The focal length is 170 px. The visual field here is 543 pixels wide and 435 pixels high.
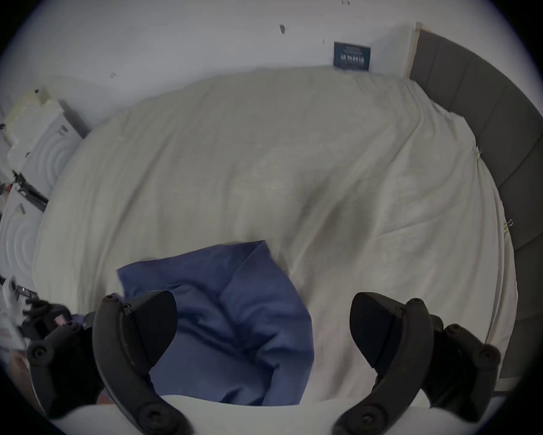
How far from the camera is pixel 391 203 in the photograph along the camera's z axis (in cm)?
20.7

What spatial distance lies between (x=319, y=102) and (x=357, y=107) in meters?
0.092

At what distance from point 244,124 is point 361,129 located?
24.0 centimetres

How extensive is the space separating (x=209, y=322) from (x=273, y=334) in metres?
0.076

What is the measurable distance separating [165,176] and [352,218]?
32.4 centimetres

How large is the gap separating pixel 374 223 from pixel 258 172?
0.603 ft

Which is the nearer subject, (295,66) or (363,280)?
(363,280)

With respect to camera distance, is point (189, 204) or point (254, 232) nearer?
point (254, 232)

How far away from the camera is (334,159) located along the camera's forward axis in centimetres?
25.4

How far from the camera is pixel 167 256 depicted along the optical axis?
0.710ft

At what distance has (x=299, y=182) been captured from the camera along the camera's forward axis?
0.243m

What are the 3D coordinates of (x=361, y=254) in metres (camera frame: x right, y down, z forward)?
(0.109, 0.045, 0.188)

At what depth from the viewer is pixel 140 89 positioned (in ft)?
1.989

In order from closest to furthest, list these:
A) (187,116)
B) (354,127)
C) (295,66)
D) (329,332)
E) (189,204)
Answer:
(329,332), (189,204), (354,127), (187,116), (295,66)

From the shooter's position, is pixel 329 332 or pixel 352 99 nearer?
pixel 329 332

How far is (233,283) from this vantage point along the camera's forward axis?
0.610 feet

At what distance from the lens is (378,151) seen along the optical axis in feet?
0.820

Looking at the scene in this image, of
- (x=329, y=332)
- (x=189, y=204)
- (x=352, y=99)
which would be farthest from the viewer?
(x=352, y=99)

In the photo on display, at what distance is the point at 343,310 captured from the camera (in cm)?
16.8

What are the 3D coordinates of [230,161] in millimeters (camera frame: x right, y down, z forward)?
(-71, -96, 278)

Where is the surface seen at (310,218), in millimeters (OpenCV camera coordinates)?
(49, 2, 216)

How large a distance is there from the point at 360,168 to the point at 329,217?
0.103 meters

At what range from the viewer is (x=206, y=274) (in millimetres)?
196
